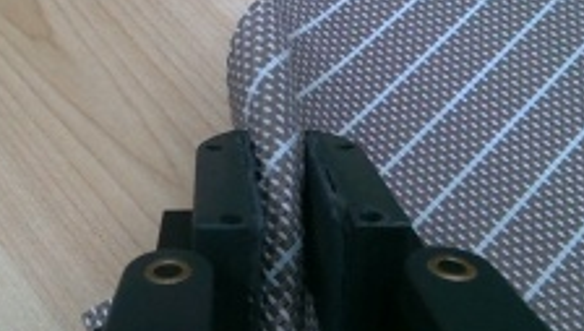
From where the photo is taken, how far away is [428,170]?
11.6 centimetres

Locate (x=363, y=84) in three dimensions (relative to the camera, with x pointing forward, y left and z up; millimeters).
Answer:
(127, -15, 18)

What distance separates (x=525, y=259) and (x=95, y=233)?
0.086m

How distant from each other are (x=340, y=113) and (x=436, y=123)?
20mm

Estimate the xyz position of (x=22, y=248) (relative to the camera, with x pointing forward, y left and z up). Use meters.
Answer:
(0.119, 0.059, -0.018)

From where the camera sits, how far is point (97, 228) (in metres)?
0.122

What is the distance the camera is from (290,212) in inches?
3.50

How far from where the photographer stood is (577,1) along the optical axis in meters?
0.145

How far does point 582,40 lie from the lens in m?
0.137

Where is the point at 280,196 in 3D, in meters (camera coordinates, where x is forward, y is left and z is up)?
(0.090, 0.002, -0.005)

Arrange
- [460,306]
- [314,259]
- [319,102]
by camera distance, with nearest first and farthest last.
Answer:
1. [460,306]
2. [314,259]
3. [319,102]

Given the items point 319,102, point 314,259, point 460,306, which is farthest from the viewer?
point 319,102

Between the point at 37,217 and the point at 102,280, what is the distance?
21mm

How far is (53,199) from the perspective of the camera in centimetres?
12.4

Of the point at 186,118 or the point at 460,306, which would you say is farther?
the point at 186,118

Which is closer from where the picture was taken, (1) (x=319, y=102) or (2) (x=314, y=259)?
(2) (x=314, y=259)

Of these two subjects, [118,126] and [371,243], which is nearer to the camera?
[371,243]

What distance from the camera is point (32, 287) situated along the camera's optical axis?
0.381 feet

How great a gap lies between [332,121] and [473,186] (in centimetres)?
3.0

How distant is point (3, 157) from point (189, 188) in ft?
0.147

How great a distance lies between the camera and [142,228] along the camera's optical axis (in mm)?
123

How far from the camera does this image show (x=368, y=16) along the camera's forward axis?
0.139m

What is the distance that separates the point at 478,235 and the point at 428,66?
42 mm
